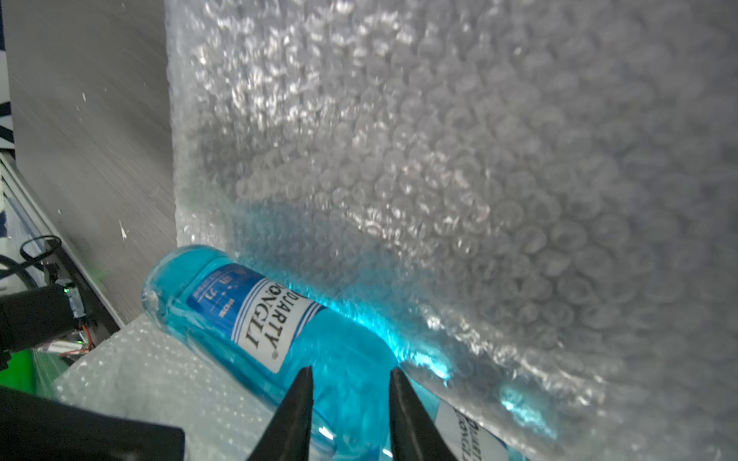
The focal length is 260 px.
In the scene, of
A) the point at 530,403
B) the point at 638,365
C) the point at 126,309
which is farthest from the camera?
the point at 126,309

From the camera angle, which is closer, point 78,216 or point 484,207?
point 484,207

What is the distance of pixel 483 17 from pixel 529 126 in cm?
4.0

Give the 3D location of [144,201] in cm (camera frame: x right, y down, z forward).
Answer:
(-20.1, -2.7, 24.3)

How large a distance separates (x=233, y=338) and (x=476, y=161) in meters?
0.12

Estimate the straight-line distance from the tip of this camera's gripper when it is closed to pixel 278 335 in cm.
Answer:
4.0

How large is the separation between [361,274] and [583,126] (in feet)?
0.35

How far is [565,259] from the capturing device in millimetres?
95

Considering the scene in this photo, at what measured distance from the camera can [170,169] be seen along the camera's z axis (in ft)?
0.70

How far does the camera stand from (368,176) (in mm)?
123

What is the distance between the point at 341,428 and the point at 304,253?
0.283ft

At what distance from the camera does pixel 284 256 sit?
16.2 centimetres

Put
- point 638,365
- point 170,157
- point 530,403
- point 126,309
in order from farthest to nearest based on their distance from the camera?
1. point 126,309
2. point 170,157
3. point 530,403
4. point 638,365

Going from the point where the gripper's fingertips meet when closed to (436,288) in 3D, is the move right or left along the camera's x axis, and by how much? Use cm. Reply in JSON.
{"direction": "right", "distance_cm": 3.6}

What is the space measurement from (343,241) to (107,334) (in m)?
0.39

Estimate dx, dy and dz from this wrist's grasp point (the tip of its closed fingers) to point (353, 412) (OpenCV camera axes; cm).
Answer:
(-0.2, 1.2, 0.1)

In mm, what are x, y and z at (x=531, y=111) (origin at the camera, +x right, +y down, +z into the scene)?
(60, -39, 90)

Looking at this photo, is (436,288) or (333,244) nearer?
(436,288)

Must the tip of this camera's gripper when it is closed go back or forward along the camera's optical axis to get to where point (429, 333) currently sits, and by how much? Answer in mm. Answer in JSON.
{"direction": "forward", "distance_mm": 33}

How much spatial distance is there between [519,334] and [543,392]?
0.03 m

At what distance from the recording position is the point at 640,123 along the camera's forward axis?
7.9cm

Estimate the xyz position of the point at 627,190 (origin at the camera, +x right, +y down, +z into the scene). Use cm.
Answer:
(8.6, -1.3, 8.3)

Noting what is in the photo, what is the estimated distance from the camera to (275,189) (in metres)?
0.15

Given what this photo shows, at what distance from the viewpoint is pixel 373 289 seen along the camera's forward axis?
0.455 feet

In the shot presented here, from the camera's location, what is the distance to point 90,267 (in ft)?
1.12

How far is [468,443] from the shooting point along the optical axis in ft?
0.33

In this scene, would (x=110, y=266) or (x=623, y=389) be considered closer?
(x=623, y=389)
